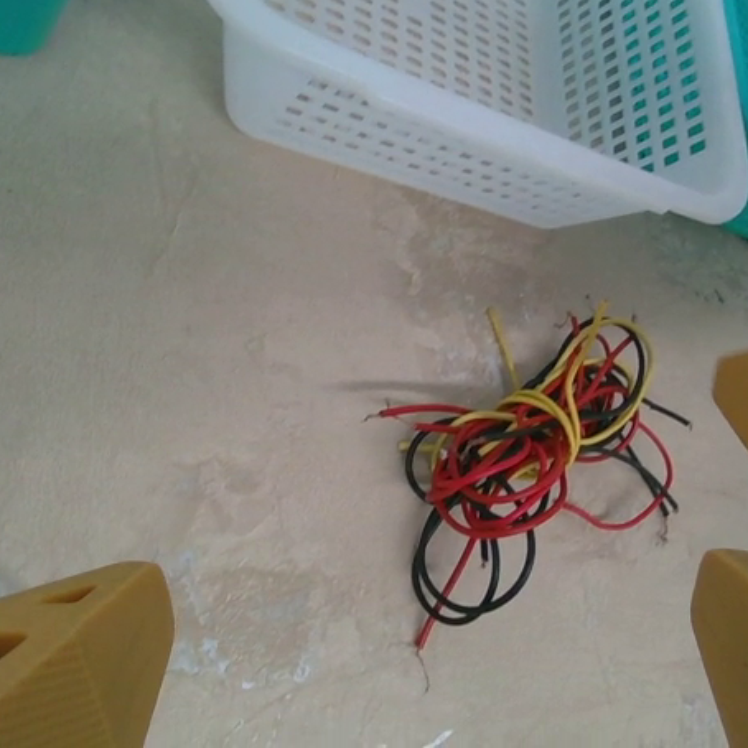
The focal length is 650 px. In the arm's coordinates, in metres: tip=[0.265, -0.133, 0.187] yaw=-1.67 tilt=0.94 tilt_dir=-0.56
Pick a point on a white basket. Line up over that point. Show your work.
White basket: pixel (534, 89)
Where the gripper would land: (178, 581)
Error right in the picture ≈ 0.172 m
Error up in the picture ≈ 0.290 m
Picture right, in the arm's axes = (cos(yaw), sin(yaw)) = (cos(-1.67), sin(-1.67)) = (-0.099, -0.995)
Picture up, in the arm's axes = (-sin(yaw), cos(yaw)) = (0.995, -0.099)
Move = error right × picture right + error up × picture up = 0.172 × (-0.099, -0.995) + 0.290 × (0.995, -0.099) = (0.272, -0.200) m
Goal = tip + move = (0.265, -0.133) + (0.272, -0.200) = (0.537, -0.333) m
Length of the move = √(0.272² + (-0.200)²) = 0.338 m
Already lined up (within 0.02 m)? 0.338 ≥ 0.02, so no
